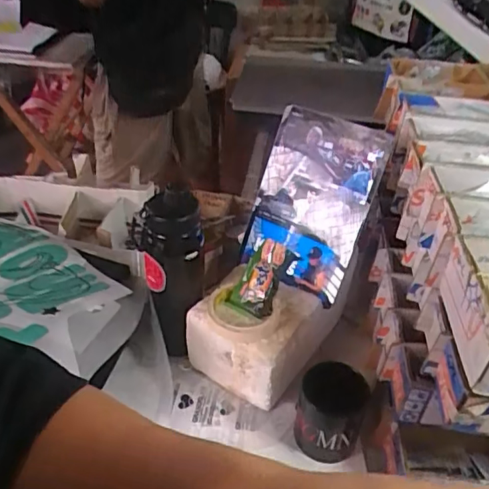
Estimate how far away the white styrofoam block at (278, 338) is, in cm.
74.2
